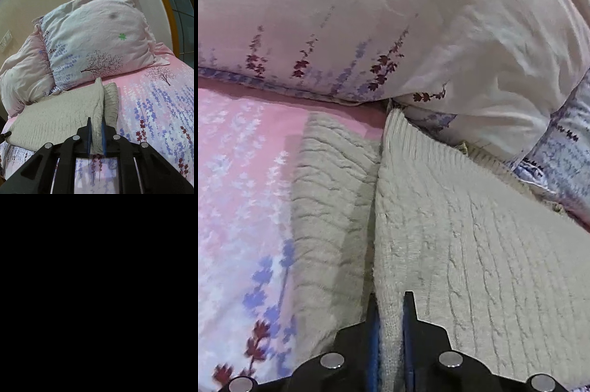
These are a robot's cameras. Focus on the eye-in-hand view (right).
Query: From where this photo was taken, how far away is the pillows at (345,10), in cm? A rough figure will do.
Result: 18 cm
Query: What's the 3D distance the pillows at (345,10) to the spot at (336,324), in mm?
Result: 195 mm
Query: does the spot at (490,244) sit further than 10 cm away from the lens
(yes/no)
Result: yes
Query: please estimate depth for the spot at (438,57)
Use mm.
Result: 217 mm
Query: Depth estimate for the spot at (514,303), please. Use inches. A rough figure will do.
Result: 7 in
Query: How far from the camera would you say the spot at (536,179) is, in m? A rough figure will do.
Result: 0.36 m
